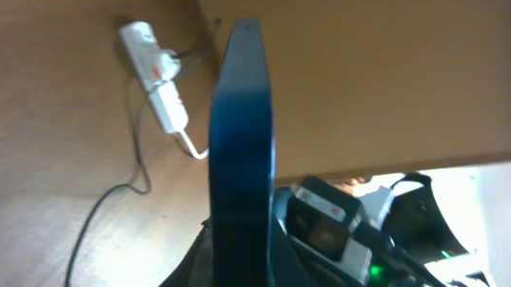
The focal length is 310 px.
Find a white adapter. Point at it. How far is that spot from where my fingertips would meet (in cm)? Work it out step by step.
Where the fingertips would meet: at (247, 225), depth ~ 9.5 cm
White adapter: at (157, 66), depth ~ 52.2 cm
Ahead = object depth - fingertip depth = 52.2 - 9.5 = 42.7 cm
Right of the fingertips ~ -15.6 cm
Down from the fingertips ~ -11.4 cm
Distance = sqrt(ahead**2 + right**2 + down**2) = sqrt(42.7**2 + (-15.6)**2 + (-11.4)**2) = 46.9 cm
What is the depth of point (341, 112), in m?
0.896
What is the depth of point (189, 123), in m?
0.679
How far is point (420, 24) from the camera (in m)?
0.777
